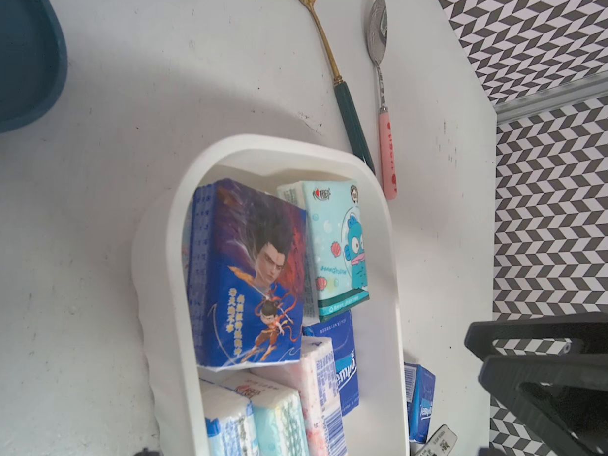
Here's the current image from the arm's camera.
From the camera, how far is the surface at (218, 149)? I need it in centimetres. about 13.4 cm
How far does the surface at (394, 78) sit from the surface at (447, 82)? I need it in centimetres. about 18.0 cm
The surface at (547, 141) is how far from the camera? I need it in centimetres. about 73.7 cm
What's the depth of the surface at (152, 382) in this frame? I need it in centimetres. about 16.0 cm
